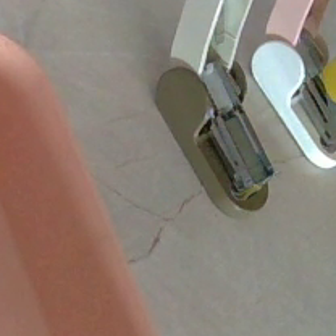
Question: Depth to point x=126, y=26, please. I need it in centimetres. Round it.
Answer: 27 centimetres

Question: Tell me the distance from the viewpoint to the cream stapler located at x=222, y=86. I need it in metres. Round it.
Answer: 0.25 metres

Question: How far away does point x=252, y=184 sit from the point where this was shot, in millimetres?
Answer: 258 millimetres

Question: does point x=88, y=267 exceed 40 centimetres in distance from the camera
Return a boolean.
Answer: false

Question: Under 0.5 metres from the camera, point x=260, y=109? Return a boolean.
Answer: true

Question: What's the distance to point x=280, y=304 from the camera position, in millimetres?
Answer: 264 millimetres

